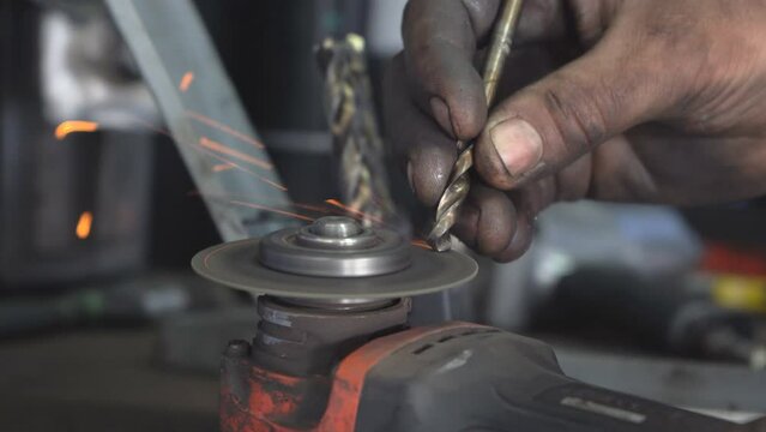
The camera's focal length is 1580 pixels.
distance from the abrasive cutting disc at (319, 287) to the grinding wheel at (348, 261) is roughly 0.015 meters
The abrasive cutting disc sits 0.505 meters from the camera.
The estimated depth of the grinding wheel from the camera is 0.513 meters.
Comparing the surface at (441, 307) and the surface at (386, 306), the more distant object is the surface at (441, 307).
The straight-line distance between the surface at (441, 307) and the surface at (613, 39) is 0.135 meters.
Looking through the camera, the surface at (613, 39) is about 0.596 meters away.
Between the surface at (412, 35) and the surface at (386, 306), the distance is 0.133 meters.
